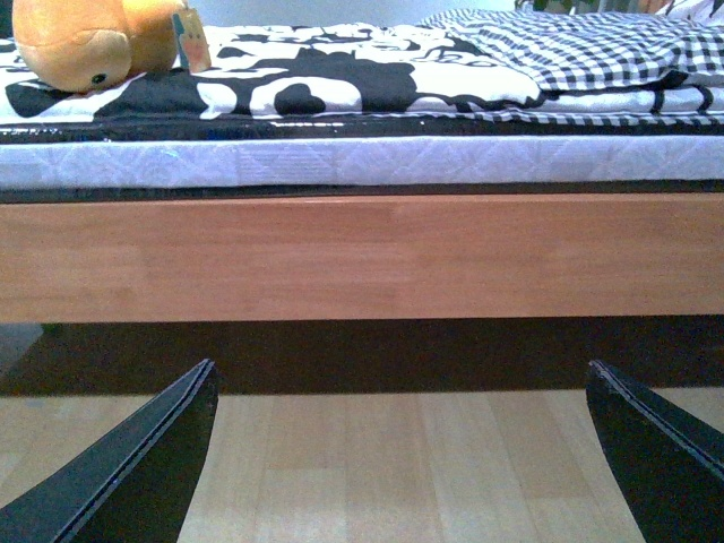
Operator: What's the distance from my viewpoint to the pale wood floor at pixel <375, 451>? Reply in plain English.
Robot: Relative to the camera, the pale wood floor at pixel <375, 451> sits at a depth of 72.2 centimeters.
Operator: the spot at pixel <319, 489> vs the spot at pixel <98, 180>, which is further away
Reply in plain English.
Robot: Checking the spot at pixel <319, 489> against the spot at pixel <98, 180>, the farther from the camera turns out to be the spot at pixel <319, 489>.
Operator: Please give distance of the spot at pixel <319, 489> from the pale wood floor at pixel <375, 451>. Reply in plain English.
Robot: The vector from the spot at pixel <319, 489> to the pale wood floor at pixel <375, 451> has a length of 10.6 centimeters.
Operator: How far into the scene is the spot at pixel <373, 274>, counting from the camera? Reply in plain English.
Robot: In this image, the depth of the spot at pixel <373, 274> is roughly 54.9 centimeters.
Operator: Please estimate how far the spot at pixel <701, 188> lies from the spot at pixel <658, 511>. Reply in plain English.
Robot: As the crow flies, the spot at pixel <701, 188> to the spot at pixel <658, 511> is 59.3 centimeters.
